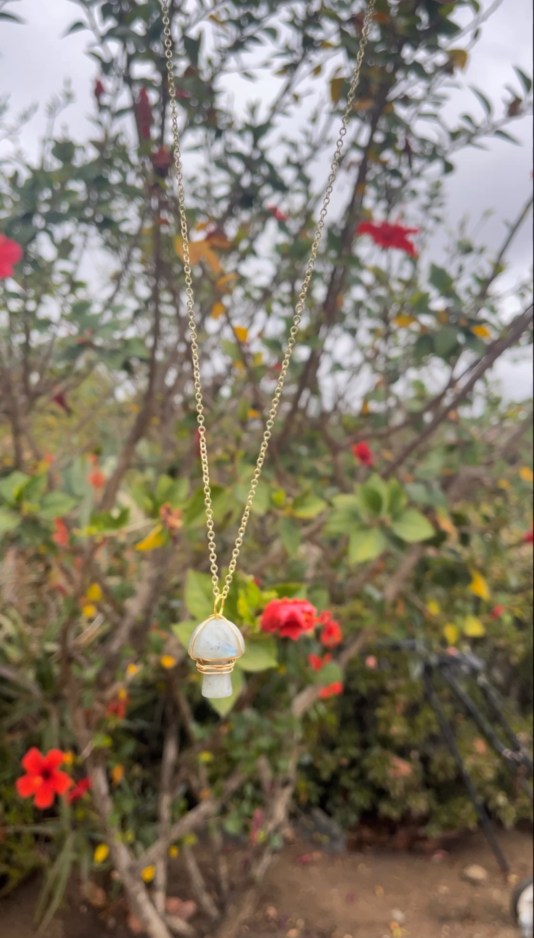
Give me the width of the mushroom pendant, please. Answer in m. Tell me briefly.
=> A gripper closing on the mushroom pendant needs an opening of about 0.015 m.
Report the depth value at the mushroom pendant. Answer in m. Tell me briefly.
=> The estimated depth of the mushroom pendant from the camera is 0.236 m.
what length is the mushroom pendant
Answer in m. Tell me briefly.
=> From one end to the other, the mushroom pendant is roughly 0.025 m.
